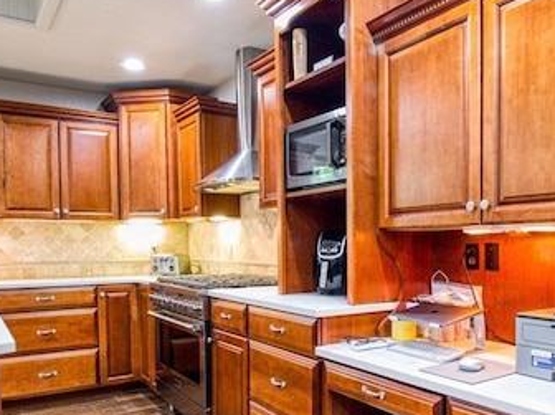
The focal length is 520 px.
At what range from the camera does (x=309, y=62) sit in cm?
293

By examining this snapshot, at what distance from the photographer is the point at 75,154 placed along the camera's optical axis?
15.4 ft

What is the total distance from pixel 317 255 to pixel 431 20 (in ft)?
4.22

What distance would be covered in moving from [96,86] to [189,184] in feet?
4.23

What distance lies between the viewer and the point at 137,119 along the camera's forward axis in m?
4.75

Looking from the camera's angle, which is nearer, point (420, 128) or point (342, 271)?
point (420, 128)

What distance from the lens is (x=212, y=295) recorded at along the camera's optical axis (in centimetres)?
302

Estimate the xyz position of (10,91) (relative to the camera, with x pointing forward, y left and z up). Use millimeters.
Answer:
(4826, 2186, 933)

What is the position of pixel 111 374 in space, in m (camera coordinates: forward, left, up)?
(4.25, 1.31, -1.35)

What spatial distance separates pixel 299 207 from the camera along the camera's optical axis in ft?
9.32

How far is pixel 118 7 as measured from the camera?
10.8 ft

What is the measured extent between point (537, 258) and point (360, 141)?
0.89 meters

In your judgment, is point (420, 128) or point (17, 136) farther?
point (17, 136)

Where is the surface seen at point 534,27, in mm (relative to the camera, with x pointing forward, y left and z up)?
(1618, -815, 567)

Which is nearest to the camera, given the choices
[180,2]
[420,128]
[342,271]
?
[420,128]

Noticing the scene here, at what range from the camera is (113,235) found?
16.7ft

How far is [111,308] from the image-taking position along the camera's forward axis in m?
4.32

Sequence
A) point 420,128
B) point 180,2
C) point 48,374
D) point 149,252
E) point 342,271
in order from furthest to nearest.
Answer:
point 149,252 > point 48,374 > point 180,2 > point 342,271 > point 420,128

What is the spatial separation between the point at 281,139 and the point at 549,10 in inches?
58.2

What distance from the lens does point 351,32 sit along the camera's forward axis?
229 cm

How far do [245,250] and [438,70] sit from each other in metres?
2.67

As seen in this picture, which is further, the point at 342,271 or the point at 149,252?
the point at 149,252

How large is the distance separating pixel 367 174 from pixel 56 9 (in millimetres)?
2182
